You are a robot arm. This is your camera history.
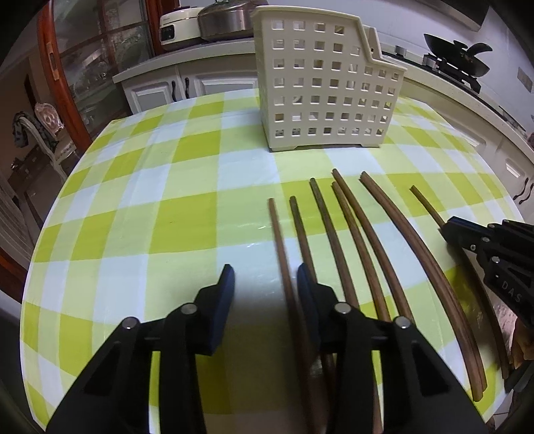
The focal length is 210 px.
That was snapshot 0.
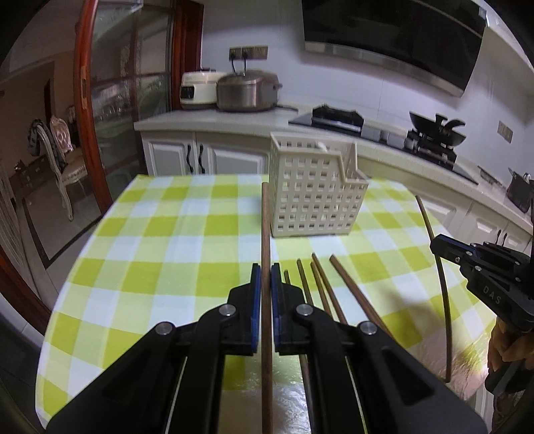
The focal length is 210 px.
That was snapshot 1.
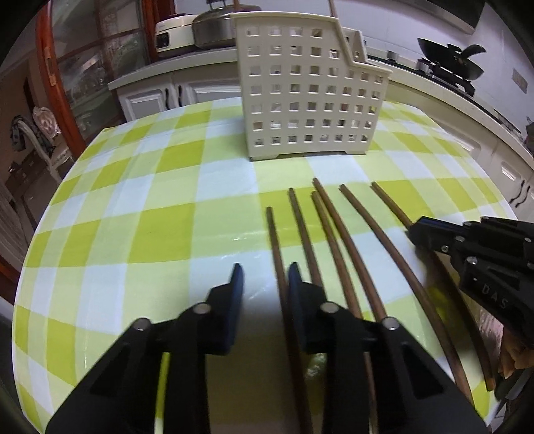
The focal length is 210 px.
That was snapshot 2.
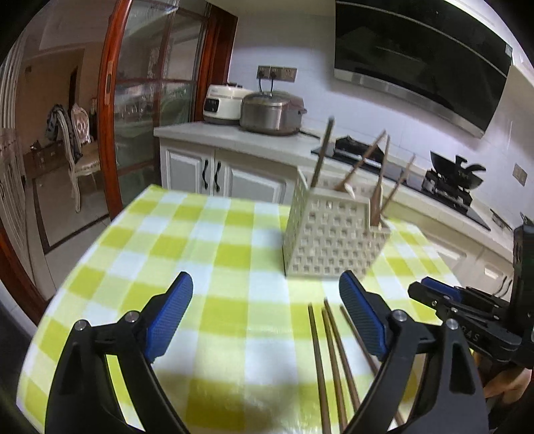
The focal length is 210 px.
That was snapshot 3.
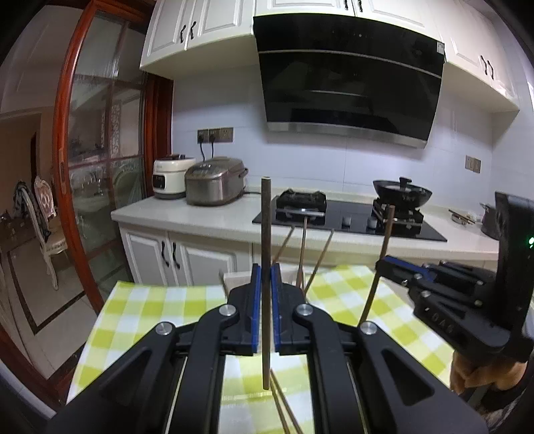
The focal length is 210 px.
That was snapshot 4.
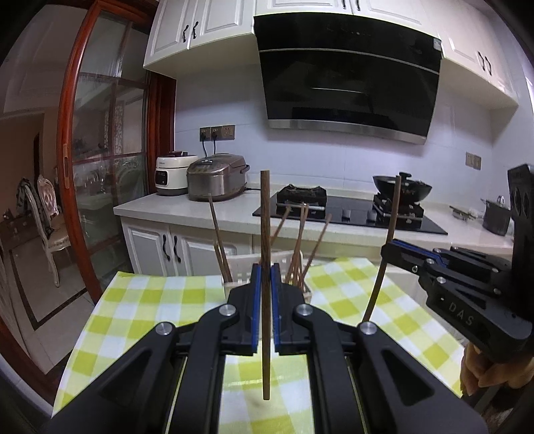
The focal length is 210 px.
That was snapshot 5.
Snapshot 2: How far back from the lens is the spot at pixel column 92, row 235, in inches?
Close to 6.1 inches.
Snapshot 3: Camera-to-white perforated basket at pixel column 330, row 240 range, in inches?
Maybe 10.6 inches.
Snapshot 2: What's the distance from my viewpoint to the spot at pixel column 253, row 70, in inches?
Approximately 5.3 inches.
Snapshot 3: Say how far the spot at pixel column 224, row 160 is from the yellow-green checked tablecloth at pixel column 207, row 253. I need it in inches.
Roughly 21.2 inches.
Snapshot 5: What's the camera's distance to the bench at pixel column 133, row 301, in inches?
Close to 16.0 inches.
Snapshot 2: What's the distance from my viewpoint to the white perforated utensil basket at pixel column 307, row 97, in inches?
It's about 6.2 inches away.
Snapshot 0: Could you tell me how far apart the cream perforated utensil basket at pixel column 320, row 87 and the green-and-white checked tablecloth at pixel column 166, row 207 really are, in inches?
Close to 6.9 inches.
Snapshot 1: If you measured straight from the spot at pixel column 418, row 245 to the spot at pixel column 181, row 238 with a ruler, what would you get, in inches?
My estimate is 17.8 inches.
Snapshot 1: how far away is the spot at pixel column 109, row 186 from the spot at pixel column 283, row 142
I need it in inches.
Looks like 43.2 inches.
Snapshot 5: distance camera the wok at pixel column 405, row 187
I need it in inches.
Roughly 26.7 inches from the viewpoint.
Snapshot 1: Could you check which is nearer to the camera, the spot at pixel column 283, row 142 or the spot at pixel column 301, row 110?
The spot at pixel column 283, row 142, I think.
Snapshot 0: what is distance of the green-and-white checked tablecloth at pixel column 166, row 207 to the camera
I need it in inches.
I'd say 6.8 inches.
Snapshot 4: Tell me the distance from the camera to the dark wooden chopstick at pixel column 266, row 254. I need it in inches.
Roughly 4.6 inches from the viewpoint.
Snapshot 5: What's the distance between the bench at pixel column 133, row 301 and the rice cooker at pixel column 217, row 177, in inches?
That's roughly 26.0 inches.
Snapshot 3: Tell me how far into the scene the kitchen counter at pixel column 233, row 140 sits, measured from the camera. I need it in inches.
The camera is 27.5 inches from the kitchen counter at pixel column 233, row 140.
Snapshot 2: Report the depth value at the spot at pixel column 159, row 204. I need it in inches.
It's 7.0 inches away.
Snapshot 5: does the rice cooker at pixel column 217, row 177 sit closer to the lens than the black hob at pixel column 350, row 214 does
nope
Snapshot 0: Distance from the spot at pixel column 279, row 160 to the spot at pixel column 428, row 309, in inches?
That's roughly 7.5 inches.
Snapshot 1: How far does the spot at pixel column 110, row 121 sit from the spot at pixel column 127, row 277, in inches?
Approximately 40.6 inches.
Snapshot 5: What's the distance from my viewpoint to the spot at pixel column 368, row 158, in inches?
41.3 inches or so.
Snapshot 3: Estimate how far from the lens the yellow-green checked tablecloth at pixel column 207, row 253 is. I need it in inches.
Looks like 12.9 inches.
